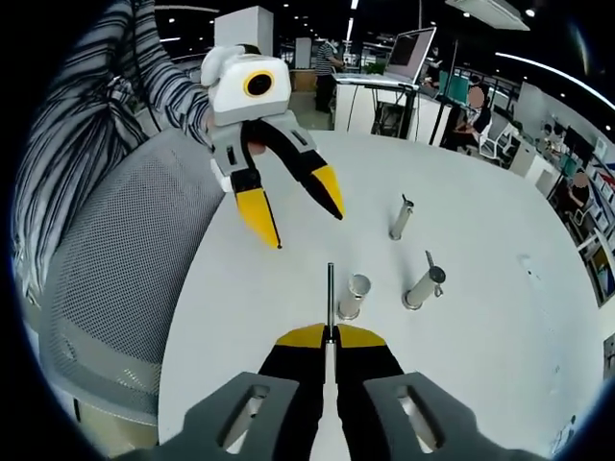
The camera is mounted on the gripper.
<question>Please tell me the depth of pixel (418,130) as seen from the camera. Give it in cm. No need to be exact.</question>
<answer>165 centimetres from the camera.</answer>
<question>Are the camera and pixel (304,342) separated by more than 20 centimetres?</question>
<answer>no</answer>
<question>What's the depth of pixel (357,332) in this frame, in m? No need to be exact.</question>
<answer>0.10 metres or so.</answer>
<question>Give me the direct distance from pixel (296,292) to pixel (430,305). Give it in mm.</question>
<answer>It's about 160 millimetres.</answer>
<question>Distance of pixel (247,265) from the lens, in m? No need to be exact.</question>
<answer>0.24 metres, roughly.</answer>
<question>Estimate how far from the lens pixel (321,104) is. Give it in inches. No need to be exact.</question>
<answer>It's roughly 126 inches from the lens.</answer>
